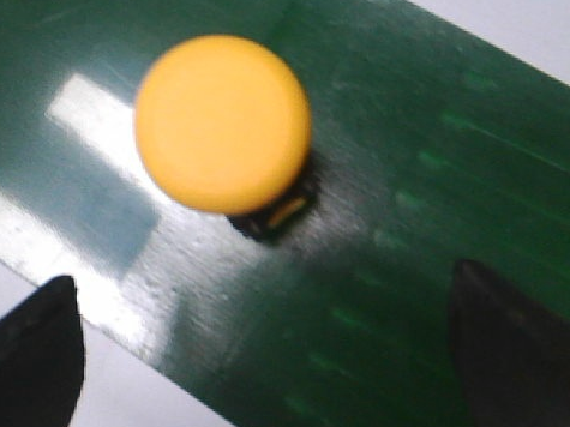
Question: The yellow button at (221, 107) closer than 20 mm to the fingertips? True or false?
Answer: false

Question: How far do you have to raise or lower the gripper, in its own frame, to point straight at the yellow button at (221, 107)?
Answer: up by 35 mm

